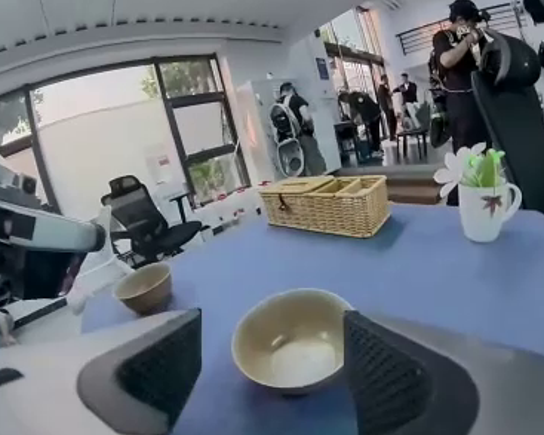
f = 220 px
What's the length of the vector from the surface at (x=183, y=76) to the surface at (x=197, y=27)? No need to be exact.
74 centimeters.
Please compare the largest bowl and the surface at (x=286, y=174) and say which is nearer to the camera.
The largest bowl.
